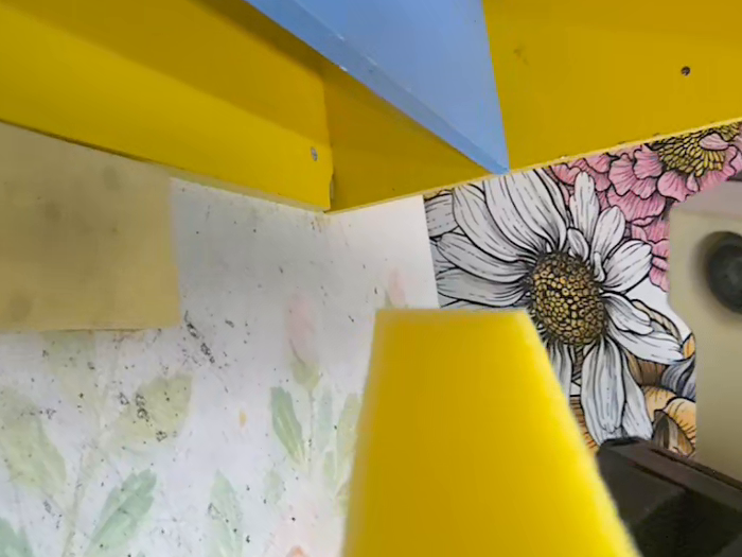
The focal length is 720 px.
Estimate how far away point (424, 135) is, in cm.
52.1
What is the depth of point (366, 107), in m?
0.53
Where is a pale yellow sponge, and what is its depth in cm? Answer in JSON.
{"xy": [28, 224], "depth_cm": 25.6}
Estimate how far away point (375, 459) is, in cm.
7.8
